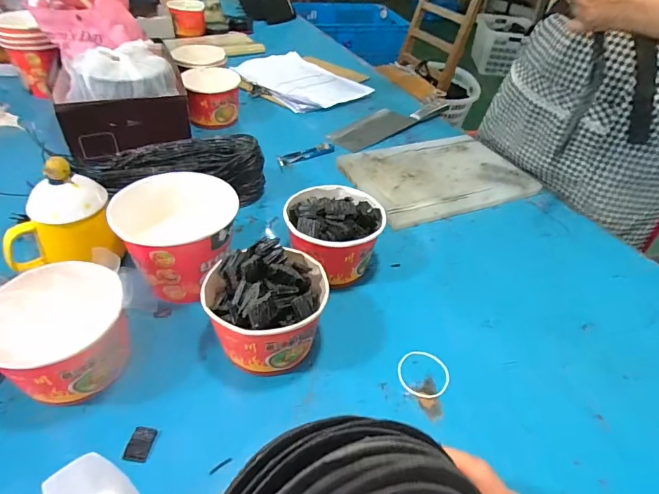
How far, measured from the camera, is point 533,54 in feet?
2.313

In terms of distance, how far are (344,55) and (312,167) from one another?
2.036 feet

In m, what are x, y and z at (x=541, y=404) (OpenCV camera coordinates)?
(0.211, 0.157, 0.418)

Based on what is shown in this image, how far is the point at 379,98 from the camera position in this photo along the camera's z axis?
951 mm

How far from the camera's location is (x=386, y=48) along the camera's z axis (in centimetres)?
176.2

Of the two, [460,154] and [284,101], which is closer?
[460,154]

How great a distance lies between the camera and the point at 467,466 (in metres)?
0.269

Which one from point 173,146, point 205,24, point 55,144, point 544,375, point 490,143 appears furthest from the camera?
point 205,24

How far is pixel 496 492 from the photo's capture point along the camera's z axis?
26.5cm

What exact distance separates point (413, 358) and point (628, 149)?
47.1 cm

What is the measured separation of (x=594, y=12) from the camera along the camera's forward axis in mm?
490

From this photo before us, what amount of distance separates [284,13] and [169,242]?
1215mm

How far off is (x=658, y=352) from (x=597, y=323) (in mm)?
64

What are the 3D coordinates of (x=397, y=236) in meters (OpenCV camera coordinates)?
(0.098, -0.015, 0.603)

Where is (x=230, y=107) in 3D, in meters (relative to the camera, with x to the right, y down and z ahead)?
(-0.187, -0.262, 0.775)

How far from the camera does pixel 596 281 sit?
568 millimetres

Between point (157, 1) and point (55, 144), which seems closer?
point (55, 144)

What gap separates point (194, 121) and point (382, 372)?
577mm

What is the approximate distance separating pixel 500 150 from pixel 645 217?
10.27 inches

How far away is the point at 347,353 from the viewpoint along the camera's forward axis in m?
0.445

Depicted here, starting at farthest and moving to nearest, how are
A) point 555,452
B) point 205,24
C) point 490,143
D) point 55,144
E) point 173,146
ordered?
point 205,24 → point 490,143 → point 55,144 → point 173,146 → point 555,452

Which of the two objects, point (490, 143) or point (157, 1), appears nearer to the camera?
point (490, 143)

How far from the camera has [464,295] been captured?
1.746 feet
